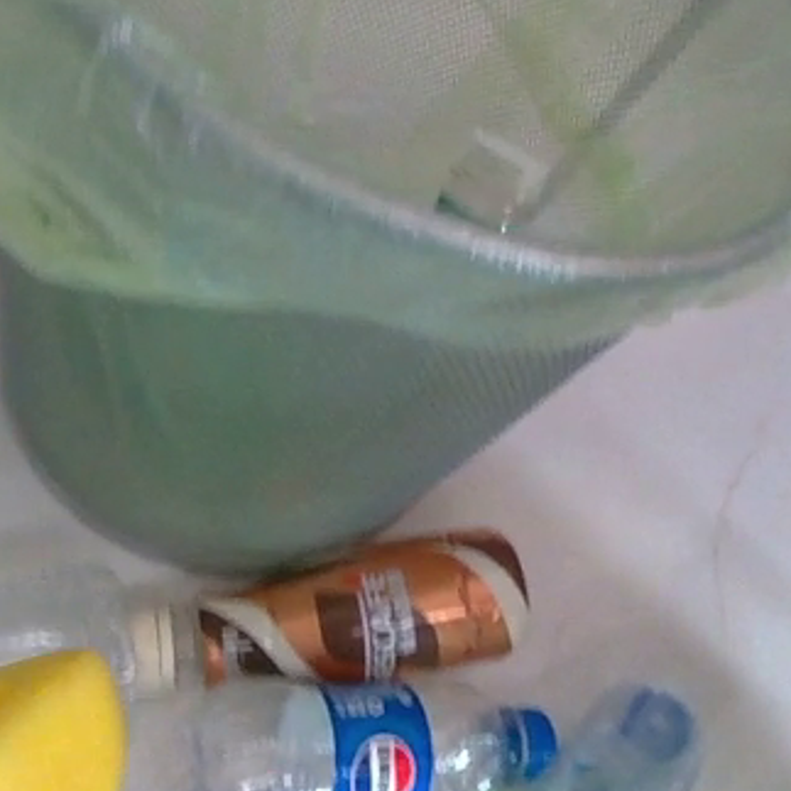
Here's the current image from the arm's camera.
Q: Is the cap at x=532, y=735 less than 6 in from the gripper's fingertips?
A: nope
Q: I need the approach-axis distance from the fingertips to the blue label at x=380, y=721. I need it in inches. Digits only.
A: 7.7
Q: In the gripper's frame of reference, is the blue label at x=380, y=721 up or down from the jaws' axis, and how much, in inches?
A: down 8.5
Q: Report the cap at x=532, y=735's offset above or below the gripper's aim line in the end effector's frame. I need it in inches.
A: down 10.2
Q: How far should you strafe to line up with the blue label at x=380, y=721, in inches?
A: left 2.0
